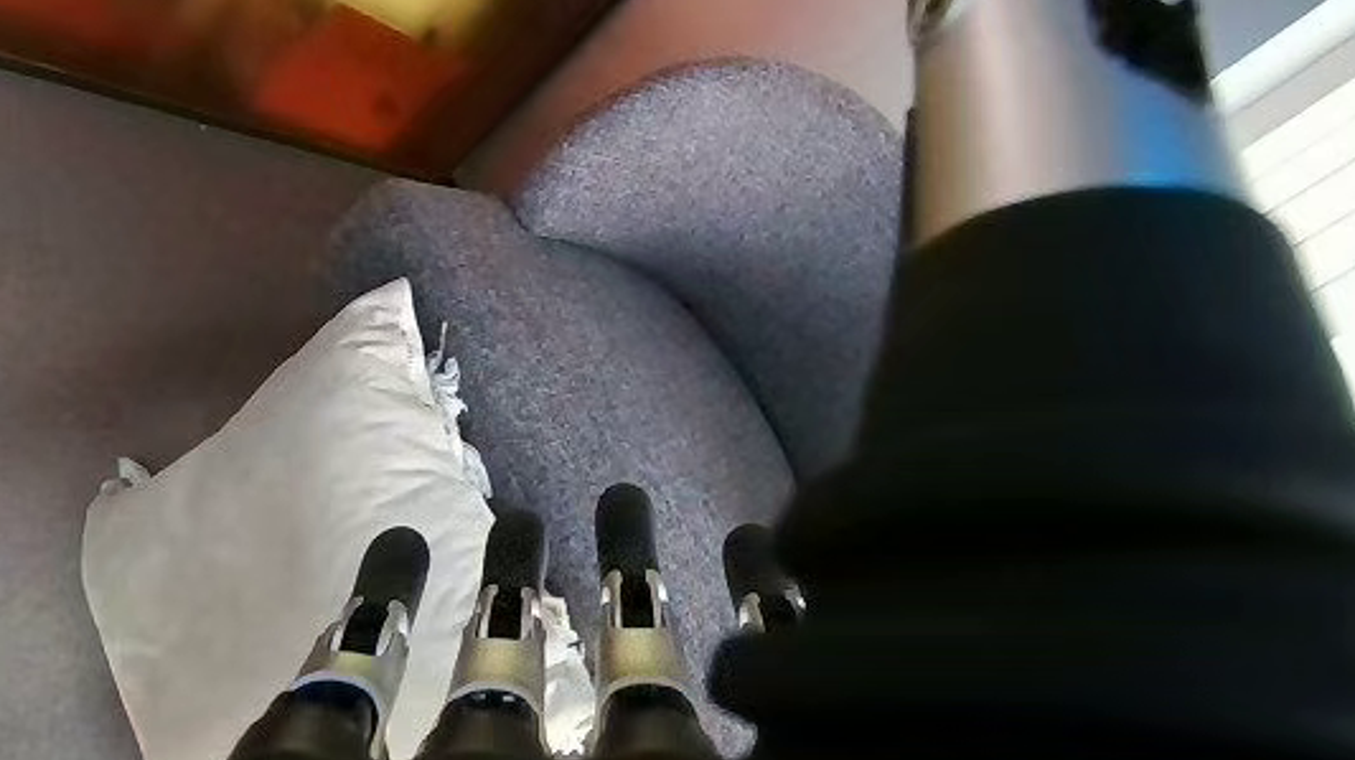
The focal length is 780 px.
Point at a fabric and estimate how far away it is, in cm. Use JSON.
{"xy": [741, 179], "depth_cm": 105.9}
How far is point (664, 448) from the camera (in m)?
0.825
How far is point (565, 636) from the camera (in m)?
0.613
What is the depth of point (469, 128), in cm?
163.5
